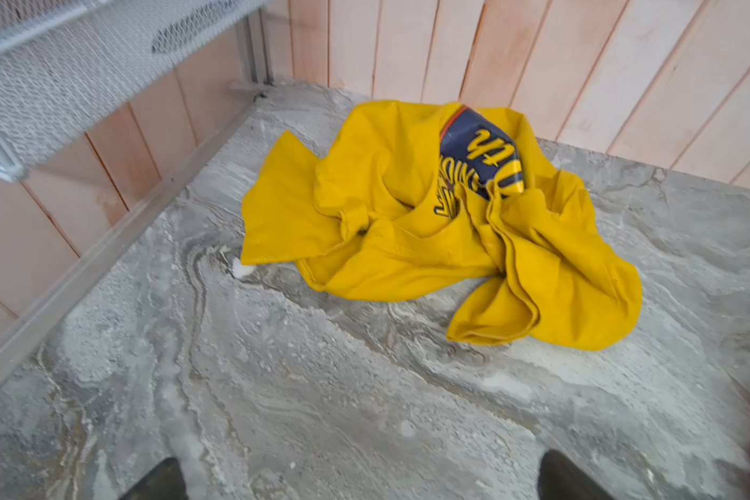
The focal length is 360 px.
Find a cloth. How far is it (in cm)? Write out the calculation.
Pixel: (436, 200)
Opposite edges: (246, 196), (601, 240)
Span in pixels = √((601 - 246)² + (240 - 196)²) = 358 px
Real span ≈ 29.5 cm
Distance from the camera = focal length × real span / span in pixels = 360 × 29.5 / 358 = 29.7 cm
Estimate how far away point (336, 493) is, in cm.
21.4
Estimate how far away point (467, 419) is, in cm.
24.4
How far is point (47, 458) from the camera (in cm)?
21.6
